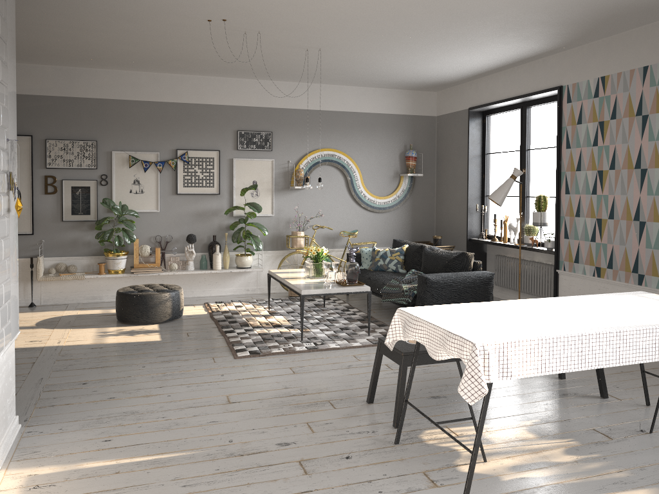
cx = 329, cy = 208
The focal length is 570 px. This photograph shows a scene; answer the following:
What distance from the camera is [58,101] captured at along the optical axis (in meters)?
7.15

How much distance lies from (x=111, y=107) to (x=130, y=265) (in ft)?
6.77

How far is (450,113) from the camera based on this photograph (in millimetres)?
8469

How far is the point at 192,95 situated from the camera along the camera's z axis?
767 cm

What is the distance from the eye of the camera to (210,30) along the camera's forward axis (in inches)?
216

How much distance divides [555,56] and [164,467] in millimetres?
5665

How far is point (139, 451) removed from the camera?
3.18 m

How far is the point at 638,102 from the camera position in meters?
5.31

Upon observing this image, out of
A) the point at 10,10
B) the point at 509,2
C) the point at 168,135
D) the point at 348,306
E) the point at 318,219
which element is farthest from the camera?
the point at 318,219

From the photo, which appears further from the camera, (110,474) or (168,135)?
(168,135)

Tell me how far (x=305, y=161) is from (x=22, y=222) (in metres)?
3.73

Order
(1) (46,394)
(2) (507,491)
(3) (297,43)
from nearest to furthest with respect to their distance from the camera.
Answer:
(2) (507,491), (1) (46,394), (3) (297,43)

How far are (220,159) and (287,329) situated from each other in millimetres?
2918

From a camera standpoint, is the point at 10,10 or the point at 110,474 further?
the point at 10,10

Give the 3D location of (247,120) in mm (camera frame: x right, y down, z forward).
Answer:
(-1141, -1218, 7920)

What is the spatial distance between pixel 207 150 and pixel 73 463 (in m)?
5.19

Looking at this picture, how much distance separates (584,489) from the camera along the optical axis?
281 centimetres

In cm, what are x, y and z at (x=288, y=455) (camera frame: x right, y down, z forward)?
(-23, 137, 315)

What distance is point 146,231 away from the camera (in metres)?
7.54

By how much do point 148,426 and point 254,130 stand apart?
16.6 feet

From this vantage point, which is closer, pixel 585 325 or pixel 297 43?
pixel 585 325

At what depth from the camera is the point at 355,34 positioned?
5.60 m

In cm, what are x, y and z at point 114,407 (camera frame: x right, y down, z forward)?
(-145, 134, 382)
